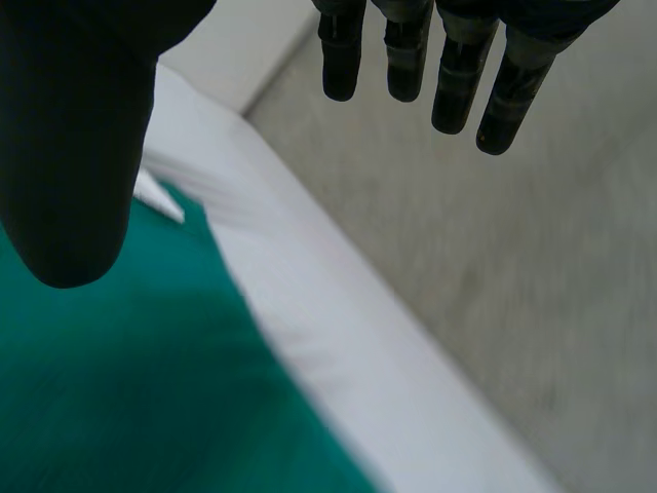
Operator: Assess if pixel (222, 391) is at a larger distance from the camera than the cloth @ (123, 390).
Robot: yes
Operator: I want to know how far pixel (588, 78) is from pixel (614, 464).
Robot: 50.9 cm
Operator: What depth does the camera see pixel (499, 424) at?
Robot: 55.2 cm
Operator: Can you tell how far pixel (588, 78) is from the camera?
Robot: 57.1 cm
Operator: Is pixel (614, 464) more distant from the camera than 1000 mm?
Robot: no
